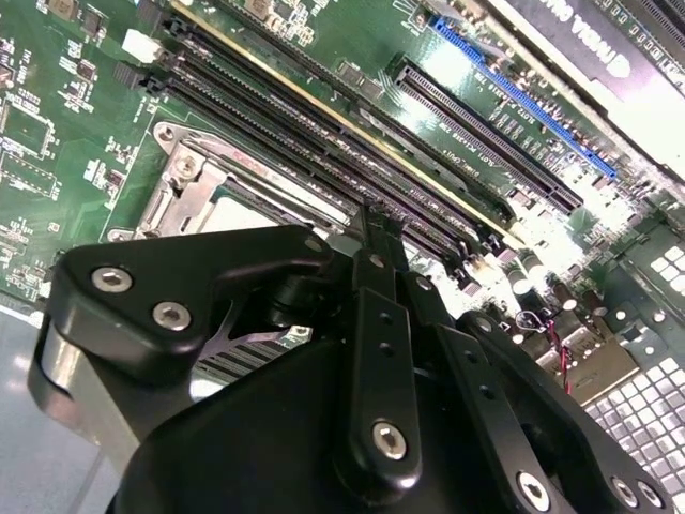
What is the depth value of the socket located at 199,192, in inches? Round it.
I'd say 6 in.

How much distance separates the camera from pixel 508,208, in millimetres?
Roughly 169 mm from the viewpoint.

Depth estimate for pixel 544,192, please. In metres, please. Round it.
The depth is 0.16 m.

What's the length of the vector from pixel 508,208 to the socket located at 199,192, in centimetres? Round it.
Just about 12 cm.

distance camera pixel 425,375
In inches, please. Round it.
It's 4 in away.

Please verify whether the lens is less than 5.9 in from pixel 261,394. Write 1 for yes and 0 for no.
1

